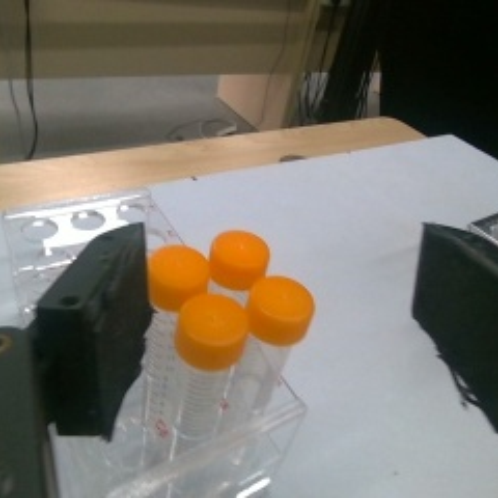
- the orange cap at pixel (212, 322) real width: 2 cm.
- camera range to the orange cap at pixel (212, 322): 13 cm.
